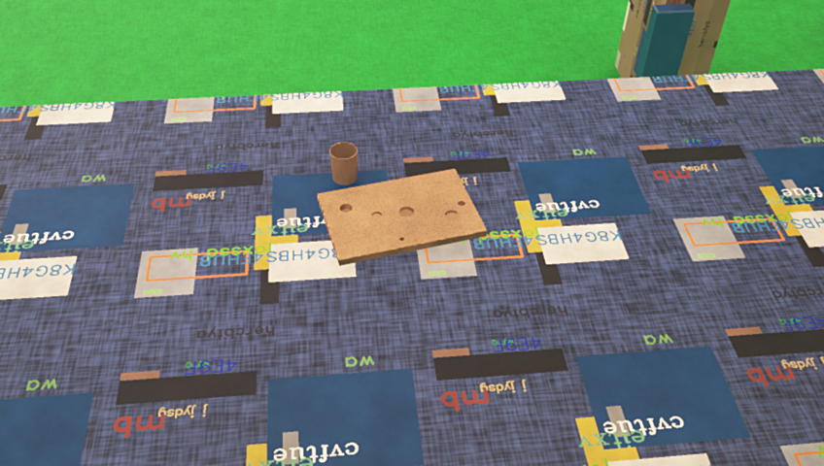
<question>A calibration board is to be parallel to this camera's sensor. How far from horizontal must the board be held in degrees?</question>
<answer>46</answer>
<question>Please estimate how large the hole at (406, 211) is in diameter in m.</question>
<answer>0.019</answer>
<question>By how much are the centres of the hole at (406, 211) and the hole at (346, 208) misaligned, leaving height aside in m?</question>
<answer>0.076</answer>
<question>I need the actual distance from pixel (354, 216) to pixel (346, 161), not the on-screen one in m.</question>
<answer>0.076</answer>
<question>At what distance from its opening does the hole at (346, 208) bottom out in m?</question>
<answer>0.009</answer>
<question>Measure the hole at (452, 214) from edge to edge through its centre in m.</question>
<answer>0.017</answer>
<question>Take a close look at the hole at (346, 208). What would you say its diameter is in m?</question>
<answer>0.016</answer>
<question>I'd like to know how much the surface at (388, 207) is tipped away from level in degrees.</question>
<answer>0</answer>
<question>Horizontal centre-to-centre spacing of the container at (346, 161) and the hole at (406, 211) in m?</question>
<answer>0.112</answer>
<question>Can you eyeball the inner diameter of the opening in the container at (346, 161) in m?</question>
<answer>0.033</answer>
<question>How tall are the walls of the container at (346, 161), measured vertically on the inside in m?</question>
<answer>0.041</answer>
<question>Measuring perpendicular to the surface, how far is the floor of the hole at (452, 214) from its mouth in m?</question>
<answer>0.004</answer>
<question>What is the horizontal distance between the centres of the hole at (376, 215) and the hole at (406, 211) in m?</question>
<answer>0.038</answer>
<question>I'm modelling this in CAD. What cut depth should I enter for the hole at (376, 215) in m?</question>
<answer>0.004</answer>
